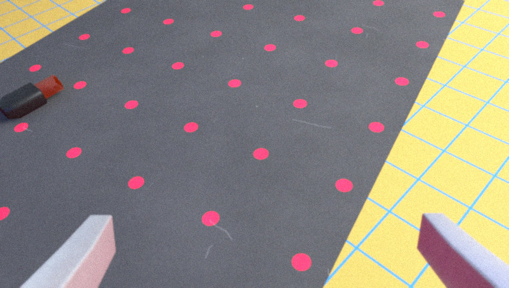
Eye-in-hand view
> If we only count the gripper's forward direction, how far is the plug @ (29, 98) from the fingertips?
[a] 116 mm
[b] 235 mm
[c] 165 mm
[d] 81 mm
c
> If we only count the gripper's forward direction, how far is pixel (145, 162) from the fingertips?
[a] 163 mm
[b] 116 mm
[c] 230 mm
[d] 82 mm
b
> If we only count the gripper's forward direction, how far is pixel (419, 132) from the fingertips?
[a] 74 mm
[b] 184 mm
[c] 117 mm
c
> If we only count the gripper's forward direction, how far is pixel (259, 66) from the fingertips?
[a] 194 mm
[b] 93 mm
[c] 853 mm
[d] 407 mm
a
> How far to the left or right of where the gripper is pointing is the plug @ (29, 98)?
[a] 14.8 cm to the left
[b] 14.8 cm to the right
a
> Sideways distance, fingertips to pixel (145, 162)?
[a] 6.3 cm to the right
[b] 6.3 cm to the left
b
